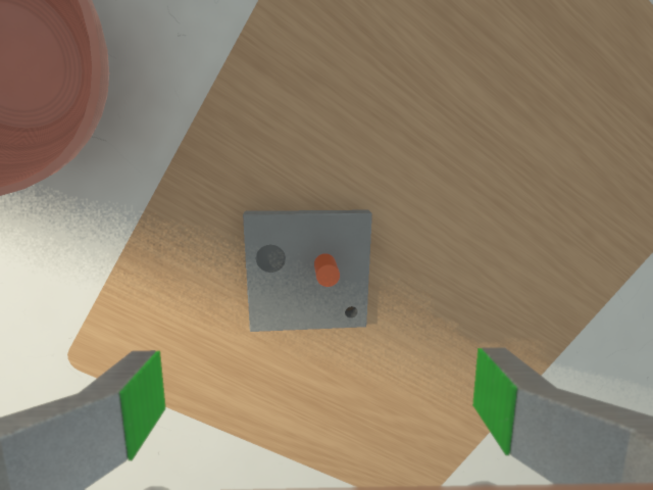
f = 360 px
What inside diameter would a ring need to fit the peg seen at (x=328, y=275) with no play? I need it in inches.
0.5 in
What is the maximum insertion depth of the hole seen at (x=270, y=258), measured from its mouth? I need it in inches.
0.3 in
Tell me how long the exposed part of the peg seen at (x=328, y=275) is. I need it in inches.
0.7 in
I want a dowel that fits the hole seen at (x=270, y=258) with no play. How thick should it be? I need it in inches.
0.6 in
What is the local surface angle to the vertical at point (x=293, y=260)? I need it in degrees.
90°
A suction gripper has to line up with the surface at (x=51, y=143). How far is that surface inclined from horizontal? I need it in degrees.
49°
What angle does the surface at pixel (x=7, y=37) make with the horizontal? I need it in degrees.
0°
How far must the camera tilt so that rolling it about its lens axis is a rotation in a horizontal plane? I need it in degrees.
18°
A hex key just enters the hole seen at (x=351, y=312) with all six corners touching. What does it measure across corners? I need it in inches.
0.3 in
